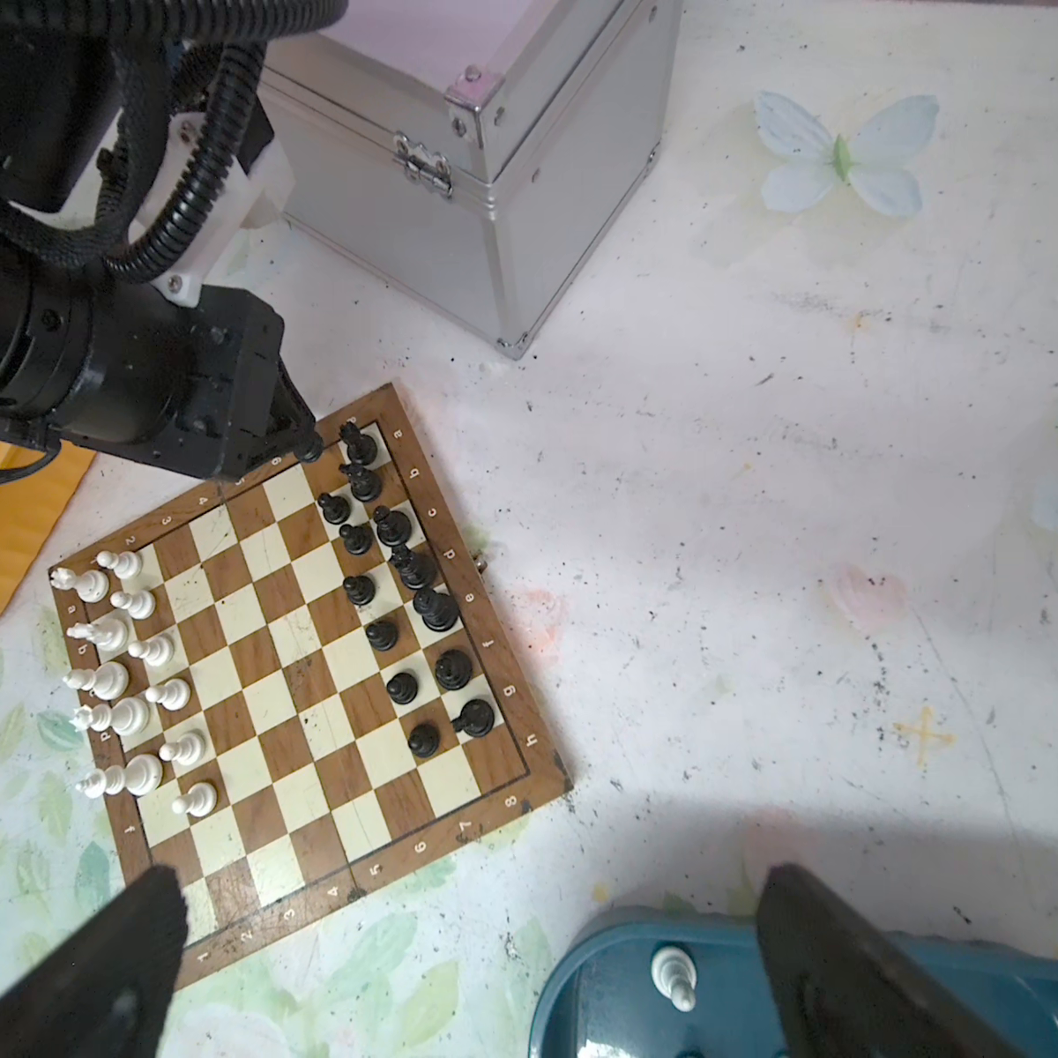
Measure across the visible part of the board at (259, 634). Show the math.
Real span: about 23.9 cm
Opposite edges: (188, 492), (385, 885)
Span in the image = sqrt((385 - 188)^2 + (885 - 492)^2) = 440 px
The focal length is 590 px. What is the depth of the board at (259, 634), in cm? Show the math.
Depth = focal length * real span / span in the image = 590 * 23.9 / 440 = 32.0 cm
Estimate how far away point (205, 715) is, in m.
0.331
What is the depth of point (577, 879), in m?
0.299
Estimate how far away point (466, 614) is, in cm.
32.1
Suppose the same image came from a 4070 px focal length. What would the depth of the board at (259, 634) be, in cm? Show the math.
Depth = focal length * real span / span in the image = 4070 * 23.9 / 440 = 221.1 cm
